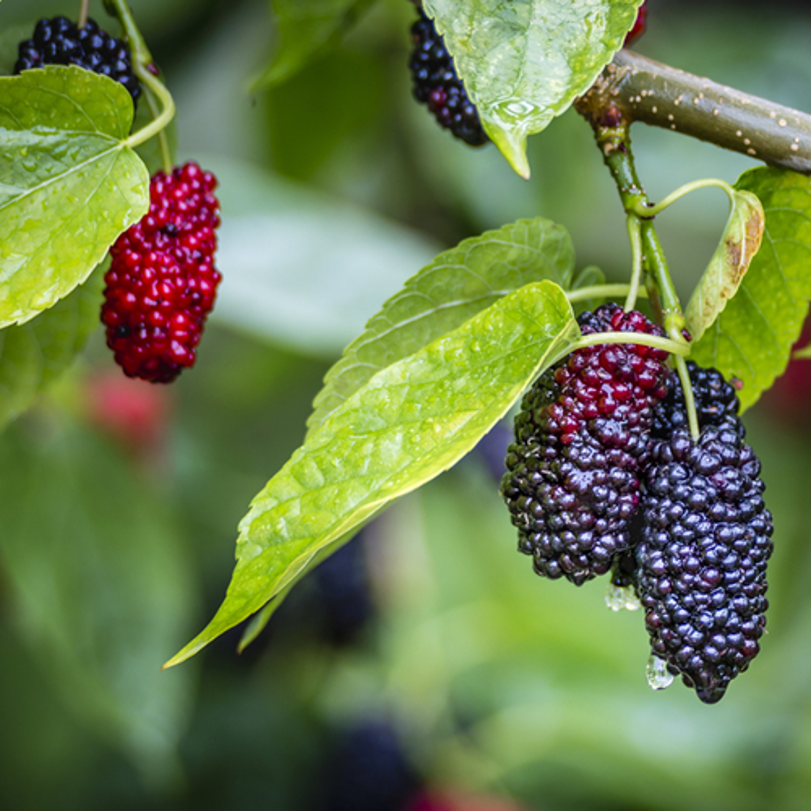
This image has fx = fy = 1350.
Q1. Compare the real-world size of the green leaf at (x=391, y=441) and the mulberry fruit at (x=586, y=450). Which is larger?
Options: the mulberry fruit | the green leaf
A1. the green leaf

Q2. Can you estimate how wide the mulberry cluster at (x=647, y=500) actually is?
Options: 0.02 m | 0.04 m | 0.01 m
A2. 0.02 m

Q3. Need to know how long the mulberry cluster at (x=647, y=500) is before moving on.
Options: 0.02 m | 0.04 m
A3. 0.04 m

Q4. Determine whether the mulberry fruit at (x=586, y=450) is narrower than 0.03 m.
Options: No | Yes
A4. Yes

